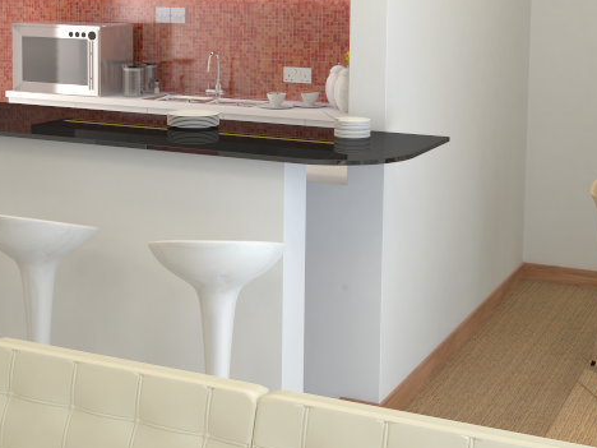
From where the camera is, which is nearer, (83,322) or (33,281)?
(33,281)

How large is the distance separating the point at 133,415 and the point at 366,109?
2118mm

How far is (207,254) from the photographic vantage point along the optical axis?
3537 mm

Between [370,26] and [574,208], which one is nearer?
[370,26]

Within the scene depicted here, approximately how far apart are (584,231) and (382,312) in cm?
251

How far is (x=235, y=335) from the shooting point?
4209 mm

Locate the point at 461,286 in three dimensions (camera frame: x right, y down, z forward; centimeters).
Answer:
(81, 30, 571)

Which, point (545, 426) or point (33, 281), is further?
point (545, 426)

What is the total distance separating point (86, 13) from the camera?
7884mm

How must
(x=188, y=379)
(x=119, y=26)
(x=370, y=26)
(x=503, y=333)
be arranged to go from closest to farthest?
(x=188, y=379)
(x=370, y=26)
(x=503, y=333)
(x=119, y=26)

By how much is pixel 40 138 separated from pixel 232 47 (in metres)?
3.34

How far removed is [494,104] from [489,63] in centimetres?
26

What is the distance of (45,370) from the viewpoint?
2.77 metres

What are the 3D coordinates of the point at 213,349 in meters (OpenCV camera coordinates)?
(-0.28, 0.40, 3.79)

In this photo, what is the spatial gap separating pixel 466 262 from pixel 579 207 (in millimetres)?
1299

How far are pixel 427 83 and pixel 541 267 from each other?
2323mm

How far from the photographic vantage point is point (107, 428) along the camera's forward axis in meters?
2.69

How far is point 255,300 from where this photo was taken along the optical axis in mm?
4144

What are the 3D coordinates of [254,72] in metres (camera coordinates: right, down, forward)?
(-0.29, -1.00, 7.43)

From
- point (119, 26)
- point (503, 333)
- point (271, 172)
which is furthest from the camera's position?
point (119, 26)

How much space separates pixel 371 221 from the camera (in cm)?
458

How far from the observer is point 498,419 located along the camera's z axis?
486 cm

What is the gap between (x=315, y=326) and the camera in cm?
478
